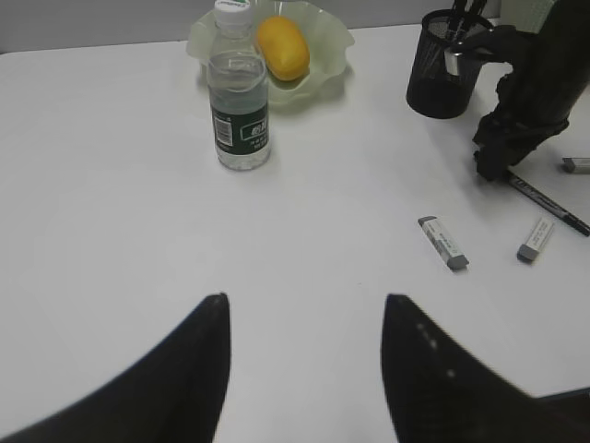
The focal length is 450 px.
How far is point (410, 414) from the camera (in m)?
0.095
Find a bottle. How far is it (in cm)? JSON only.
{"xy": [236, 71], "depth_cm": 40.8}
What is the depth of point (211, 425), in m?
0.102
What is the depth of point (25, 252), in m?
0.411
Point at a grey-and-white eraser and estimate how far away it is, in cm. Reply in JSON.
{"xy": [433, 228], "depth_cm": 43.3}
